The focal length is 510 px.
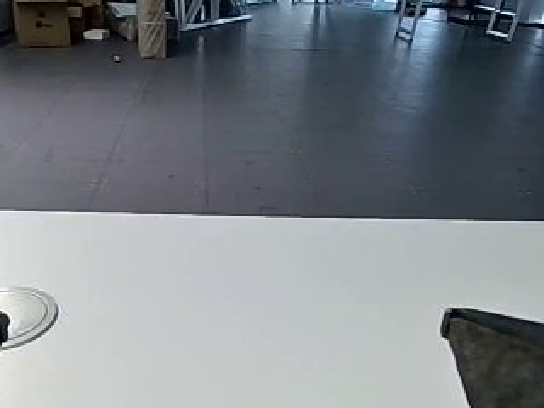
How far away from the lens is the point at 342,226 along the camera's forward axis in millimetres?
414

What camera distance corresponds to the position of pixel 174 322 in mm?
285

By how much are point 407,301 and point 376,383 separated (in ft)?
0.277

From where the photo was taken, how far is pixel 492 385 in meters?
0.082

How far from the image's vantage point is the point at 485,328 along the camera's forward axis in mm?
86

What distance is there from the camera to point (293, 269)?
0.350 meters

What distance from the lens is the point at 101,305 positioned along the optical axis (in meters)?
0.293

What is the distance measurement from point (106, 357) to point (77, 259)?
0.336 ft

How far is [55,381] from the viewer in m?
0.234

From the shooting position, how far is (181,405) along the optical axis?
0.229 m

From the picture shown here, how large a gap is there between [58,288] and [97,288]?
0.077 ft

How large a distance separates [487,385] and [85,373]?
21.0 cm

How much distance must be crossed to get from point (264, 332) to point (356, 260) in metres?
0.108

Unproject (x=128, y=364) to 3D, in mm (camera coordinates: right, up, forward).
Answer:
(-74, -82, 251)

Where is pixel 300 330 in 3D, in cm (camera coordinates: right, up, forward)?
(1.6, -7.3, 29.1)

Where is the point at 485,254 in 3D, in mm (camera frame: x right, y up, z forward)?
(157, -39, 396)

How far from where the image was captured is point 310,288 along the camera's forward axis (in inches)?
13.02
